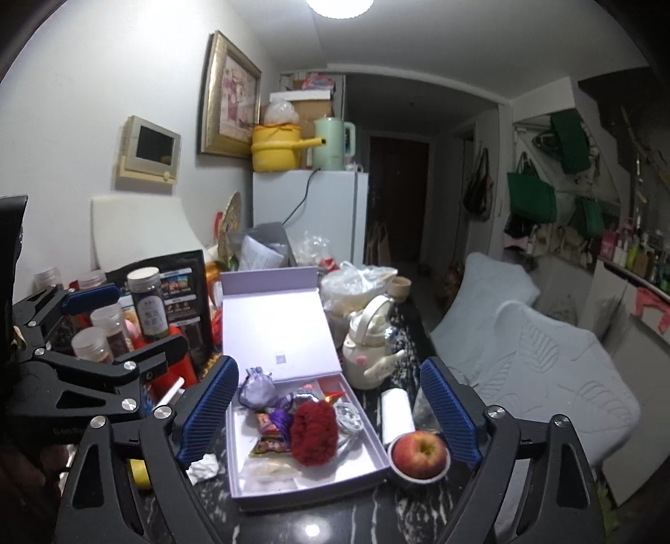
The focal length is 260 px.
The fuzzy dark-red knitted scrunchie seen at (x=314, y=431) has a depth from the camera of 12.4in.
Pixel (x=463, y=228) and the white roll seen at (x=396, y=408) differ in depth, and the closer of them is the white roll seen at (x=396, y=408).
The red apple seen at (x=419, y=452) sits 11.0in from the camera.
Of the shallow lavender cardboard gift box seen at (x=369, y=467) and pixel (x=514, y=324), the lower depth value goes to the shallow lavender cardboard gift box seen at (x=369, y=467).
